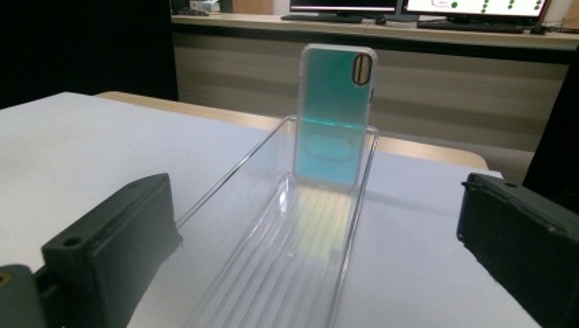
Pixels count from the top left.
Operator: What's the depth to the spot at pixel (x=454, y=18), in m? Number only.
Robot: 1.47
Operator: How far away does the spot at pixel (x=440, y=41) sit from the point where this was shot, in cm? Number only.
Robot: 95
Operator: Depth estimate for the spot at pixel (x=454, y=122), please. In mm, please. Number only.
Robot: 1420
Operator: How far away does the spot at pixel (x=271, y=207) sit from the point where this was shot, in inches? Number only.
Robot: 12
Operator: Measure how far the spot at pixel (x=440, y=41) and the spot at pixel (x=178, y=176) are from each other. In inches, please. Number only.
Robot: 38
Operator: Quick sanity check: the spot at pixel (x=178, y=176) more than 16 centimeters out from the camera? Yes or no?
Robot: Yes.
